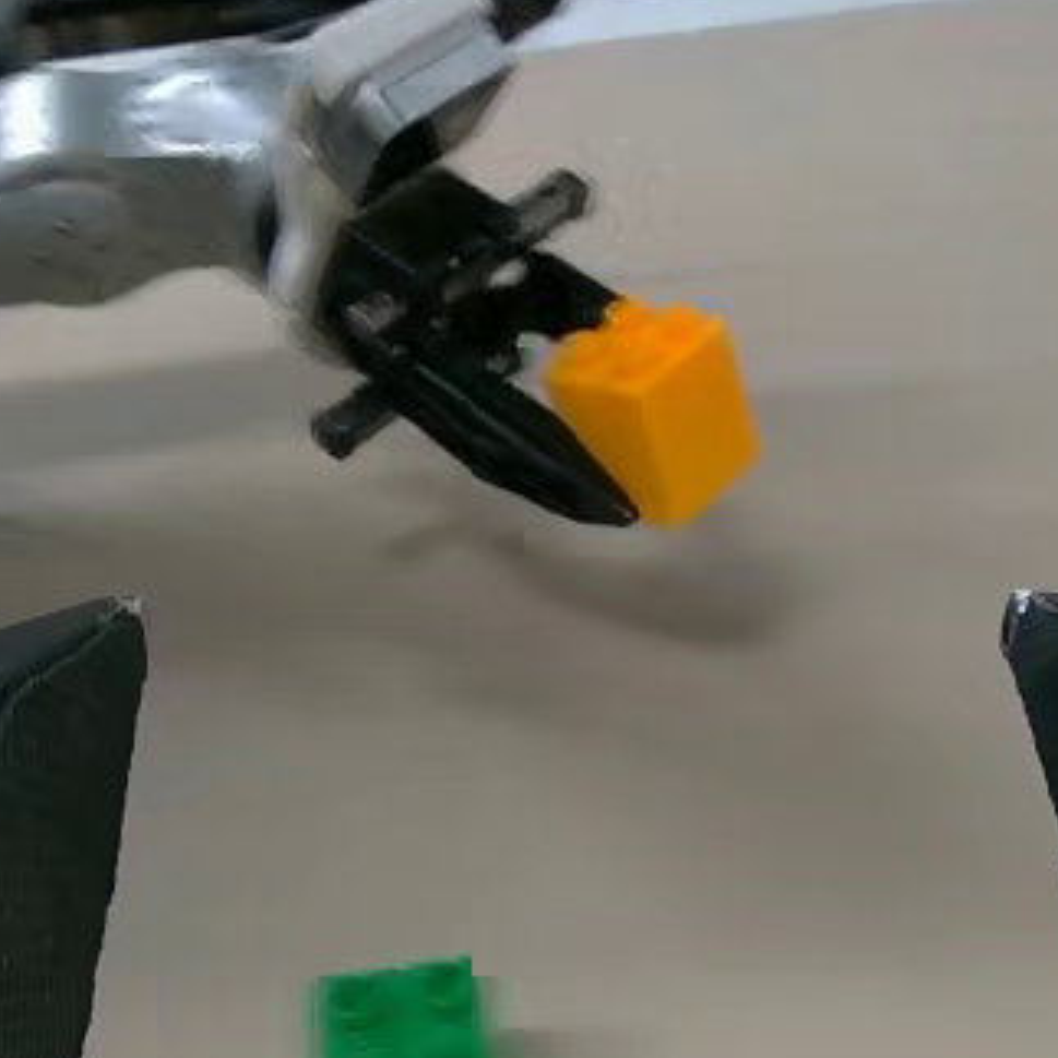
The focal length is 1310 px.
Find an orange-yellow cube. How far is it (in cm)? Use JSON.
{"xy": [650, 391], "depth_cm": 29.8}
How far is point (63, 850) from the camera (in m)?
0.08
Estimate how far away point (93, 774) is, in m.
0.09
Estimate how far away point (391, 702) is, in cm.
33.3
